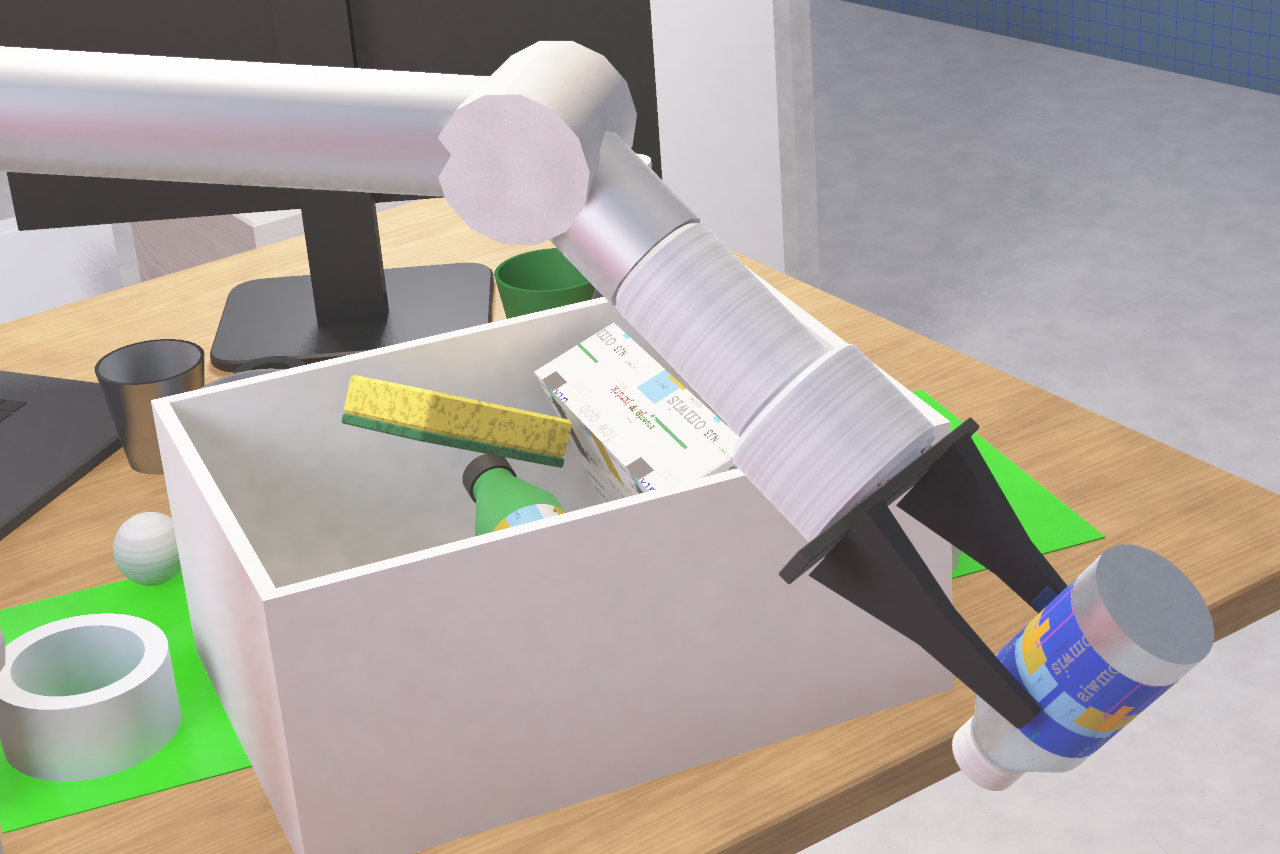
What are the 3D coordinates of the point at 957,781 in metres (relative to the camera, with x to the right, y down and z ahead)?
(0.385, 0.430, 2.774)

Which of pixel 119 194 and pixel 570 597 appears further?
pixel 119 194

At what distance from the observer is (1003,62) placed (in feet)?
17.322

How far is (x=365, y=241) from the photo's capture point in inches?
70.25

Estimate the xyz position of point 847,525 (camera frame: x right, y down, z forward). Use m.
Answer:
(0.078, 0.037, 0.860)

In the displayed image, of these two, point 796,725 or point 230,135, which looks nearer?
point 230,135

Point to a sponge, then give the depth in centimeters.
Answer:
(456, 421), 126.1 centimeters

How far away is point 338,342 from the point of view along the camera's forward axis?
178.5cm

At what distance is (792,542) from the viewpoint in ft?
3.999

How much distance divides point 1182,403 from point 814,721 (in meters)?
2.502

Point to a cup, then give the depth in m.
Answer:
(143, 383), 1.580 m

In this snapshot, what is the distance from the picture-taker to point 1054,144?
476.3cm

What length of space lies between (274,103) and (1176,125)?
4153 mm

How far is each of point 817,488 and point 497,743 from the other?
1.258 ft

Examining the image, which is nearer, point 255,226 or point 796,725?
point 796,725

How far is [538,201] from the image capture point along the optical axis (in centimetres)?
90.0

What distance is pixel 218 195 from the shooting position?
5.876ft

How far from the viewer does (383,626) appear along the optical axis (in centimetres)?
113.9

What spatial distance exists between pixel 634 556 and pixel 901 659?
0.621ft
